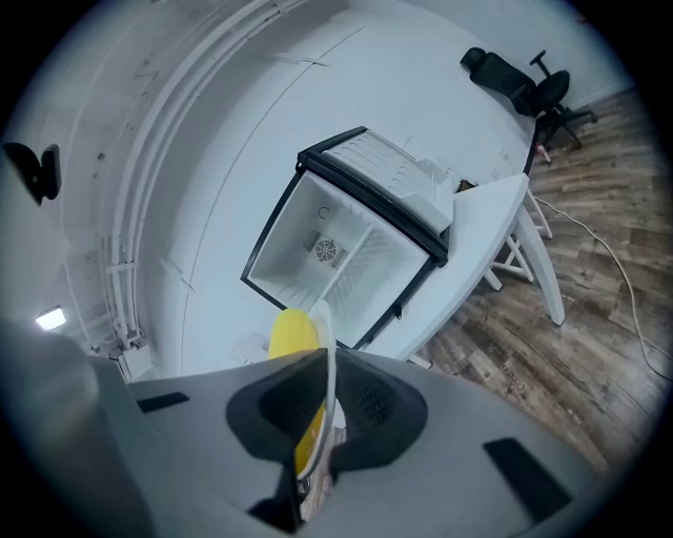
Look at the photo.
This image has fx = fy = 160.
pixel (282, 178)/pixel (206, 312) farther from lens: Pixel (206, 312)
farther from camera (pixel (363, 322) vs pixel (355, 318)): Pixel (355, 318)
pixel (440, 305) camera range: 32 centimeters
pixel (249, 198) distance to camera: 114 centimeters
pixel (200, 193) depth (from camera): 116 centimeters
